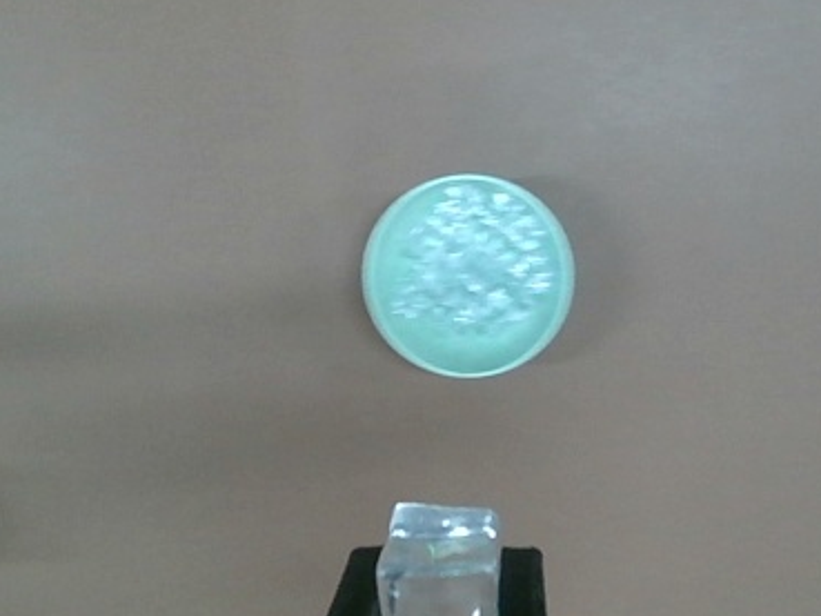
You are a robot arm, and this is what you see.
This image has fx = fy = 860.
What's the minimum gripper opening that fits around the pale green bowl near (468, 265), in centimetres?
13.9 cm
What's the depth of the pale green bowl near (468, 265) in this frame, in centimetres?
58.9 cm
